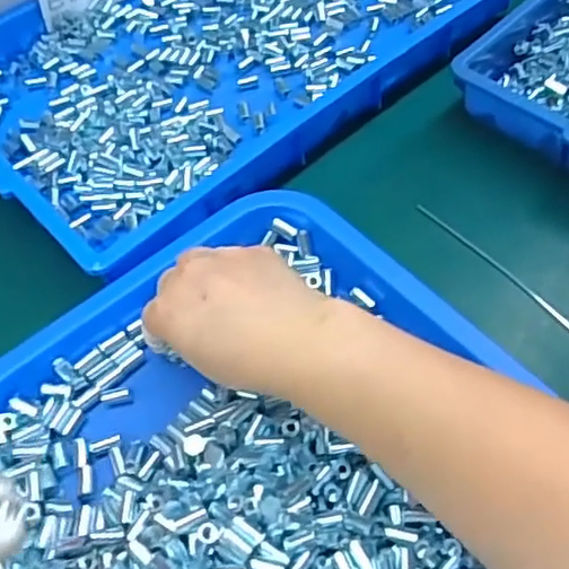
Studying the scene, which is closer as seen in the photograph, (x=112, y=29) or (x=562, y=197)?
(x=562, y=197)

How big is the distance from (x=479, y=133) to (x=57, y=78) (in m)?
0.35

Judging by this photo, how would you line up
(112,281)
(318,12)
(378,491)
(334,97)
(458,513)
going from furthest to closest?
(318,12) → (334,97) → (112,281) → (378,491) → (458,513)

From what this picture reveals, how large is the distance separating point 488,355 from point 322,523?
0.13m

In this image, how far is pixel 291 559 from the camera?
0.35m

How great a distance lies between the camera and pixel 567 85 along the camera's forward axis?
50.0 centimetres

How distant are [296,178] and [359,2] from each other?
0.651ft

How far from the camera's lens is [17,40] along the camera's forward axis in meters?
0.61

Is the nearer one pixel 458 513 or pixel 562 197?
pixel 458 513

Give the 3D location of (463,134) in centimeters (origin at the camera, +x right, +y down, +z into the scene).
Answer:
(13.7, -11.4, 53.3)

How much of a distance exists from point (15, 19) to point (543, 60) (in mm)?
437

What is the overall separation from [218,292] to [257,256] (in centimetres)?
3.6

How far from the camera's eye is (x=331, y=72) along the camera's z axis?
1.853ft

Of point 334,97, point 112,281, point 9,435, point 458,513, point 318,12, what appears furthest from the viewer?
point 318,12

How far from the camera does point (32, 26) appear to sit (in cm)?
61.7

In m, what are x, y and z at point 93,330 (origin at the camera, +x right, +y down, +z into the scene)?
(-0.116, 0.027, 0.445)

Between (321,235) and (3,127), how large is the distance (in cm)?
28.8

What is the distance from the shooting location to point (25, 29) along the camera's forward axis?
2.019 ft

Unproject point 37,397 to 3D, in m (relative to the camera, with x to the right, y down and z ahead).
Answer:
(-0.141, 0.065, 0.423)

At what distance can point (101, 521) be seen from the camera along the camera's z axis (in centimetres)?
38.8

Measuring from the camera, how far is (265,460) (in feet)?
1.23

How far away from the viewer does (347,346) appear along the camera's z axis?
0.32 metres

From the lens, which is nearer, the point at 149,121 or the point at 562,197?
the point at 562,197
